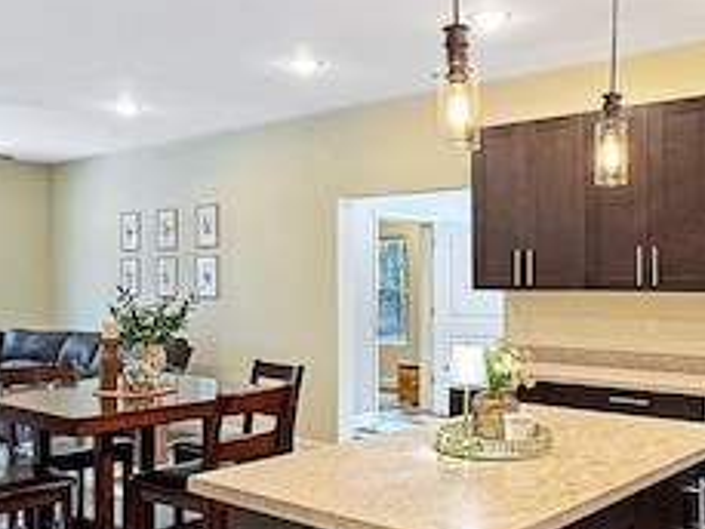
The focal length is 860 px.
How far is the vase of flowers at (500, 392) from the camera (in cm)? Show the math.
Edge pixels: (499, 343), (511, 440)
True size ≈ 29.0 cm
Size in the image = √((511 - 499)² + (440 - 343)²) = 98 px
Distance from the camera = focal length × true size / size in the image = 860 × 29.0 / 98 = 254.5 cm
